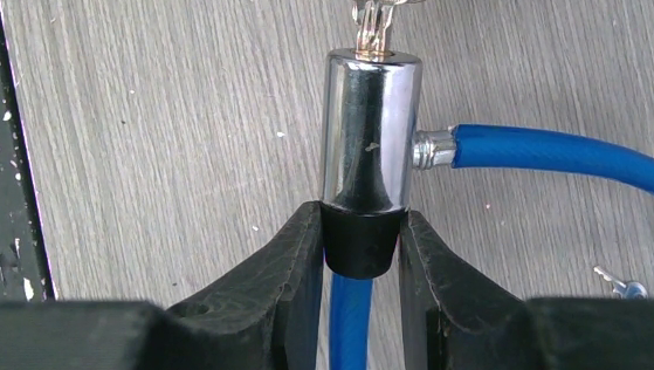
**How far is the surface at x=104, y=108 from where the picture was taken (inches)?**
approx. 10.4 in

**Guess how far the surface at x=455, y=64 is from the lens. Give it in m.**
approx. 0.253 m

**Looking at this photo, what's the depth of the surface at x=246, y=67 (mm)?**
approx. 259 mm

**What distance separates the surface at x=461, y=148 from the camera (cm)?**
approx. 13.7 cm

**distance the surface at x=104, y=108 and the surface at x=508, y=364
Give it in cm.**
approx. 26.0 cm

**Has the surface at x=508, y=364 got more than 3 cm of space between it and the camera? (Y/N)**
Y

